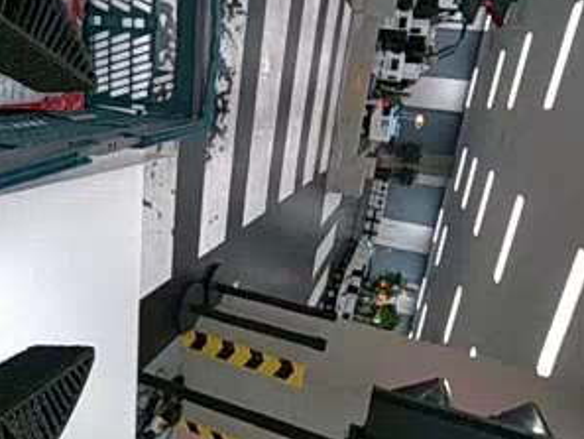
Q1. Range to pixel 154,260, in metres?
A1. Around 2.16 m.

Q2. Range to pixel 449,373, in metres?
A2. Around 2.78 m.

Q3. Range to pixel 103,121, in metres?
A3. Around 0.39 m.

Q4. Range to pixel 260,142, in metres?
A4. Around 3.30 m.

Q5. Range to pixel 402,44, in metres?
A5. Around 8.55 m.

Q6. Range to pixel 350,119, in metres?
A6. Around 6.95 m.

